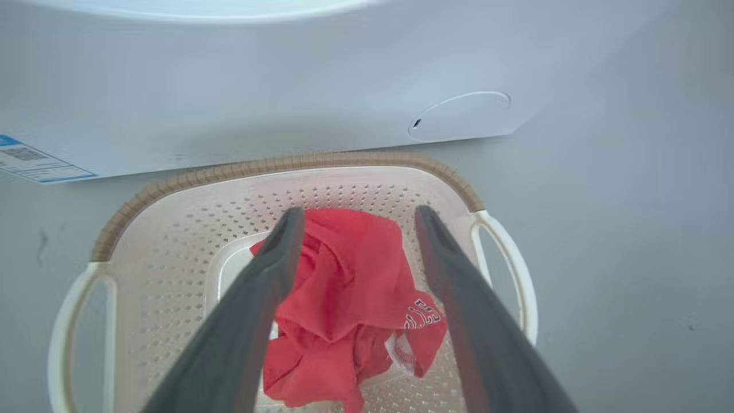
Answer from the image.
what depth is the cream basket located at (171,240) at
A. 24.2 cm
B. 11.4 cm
A

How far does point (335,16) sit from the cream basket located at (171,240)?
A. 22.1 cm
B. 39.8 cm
A

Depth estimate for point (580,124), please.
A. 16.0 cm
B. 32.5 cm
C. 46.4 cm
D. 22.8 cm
C

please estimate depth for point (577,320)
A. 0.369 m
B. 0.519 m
A

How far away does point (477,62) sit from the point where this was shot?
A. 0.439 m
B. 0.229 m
B

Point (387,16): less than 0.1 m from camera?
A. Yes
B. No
B

